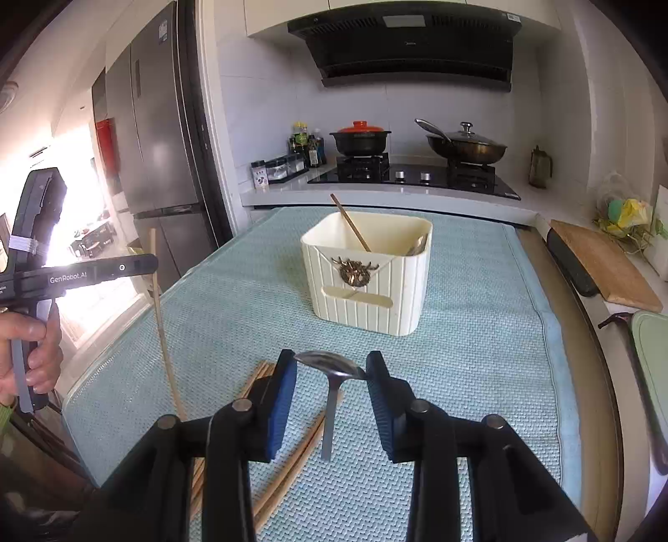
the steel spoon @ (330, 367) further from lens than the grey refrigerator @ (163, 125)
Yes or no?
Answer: No.
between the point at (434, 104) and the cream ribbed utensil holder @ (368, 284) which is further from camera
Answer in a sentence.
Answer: Between the cream ribbed utensil holder @ (368, 284) and the point at (434, 104), the one that lies farther from the camera is the point at (434, 104).
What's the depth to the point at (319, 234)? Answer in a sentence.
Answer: The point at (319, 234) has a depth from the camera of 0.362 m.
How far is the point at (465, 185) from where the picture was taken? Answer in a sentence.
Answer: The point at (465, 185) is at a depth of 0.721 m.
